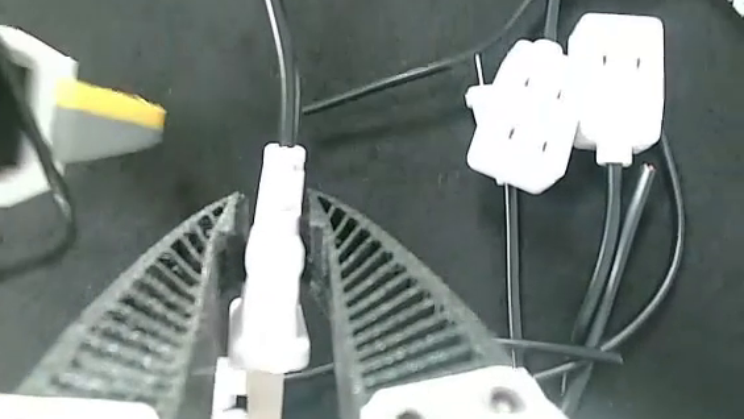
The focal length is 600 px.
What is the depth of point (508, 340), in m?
0.213
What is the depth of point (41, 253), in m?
0.256
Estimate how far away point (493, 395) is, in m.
0.079
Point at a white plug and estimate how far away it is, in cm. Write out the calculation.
Position in the image: (616, 52)
Opposite edges: (615, 14), (618, 163)
Size in pixels = sqrt((618 - 615)^2 + (163 - 14)^2) = 149 px
Real size: about 5.7 cm
Distance from the camera = focal length * real size / size in pixels = 600 * 5.7 / 149 = 23.0 cm
